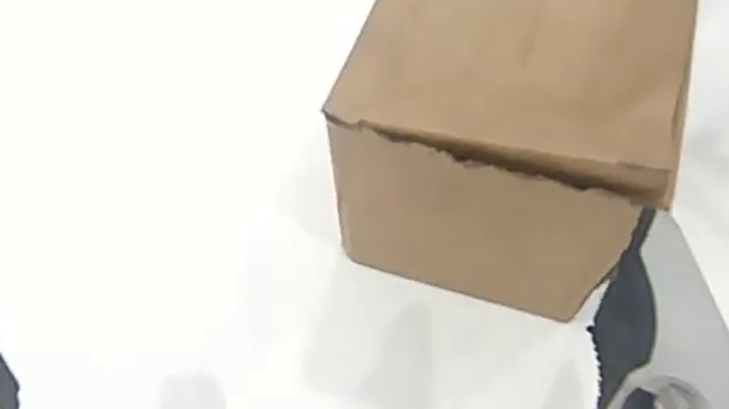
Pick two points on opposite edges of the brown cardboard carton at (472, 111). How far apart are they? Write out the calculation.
Real size ≈ 7.9 cm
Opposite edges: (336, 82), (678, 157)
Apparent size = √((678 − 336)² + (157 − 82)²) = 350 px
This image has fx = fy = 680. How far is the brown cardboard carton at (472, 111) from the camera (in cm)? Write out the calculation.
Distance from the camera = focal length × real size / apparent size = 680 × 7.9 / 350 = 15.3 cm
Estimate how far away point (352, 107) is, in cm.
16.5
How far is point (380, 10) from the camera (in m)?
0.18
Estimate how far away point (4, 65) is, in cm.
29.4
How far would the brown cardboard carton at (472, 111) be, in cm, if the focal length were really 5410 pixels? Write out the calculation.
Distance from the camera = focal length × real size / apparent size = 5410 × 7.9 / 350 = 122.1 cm
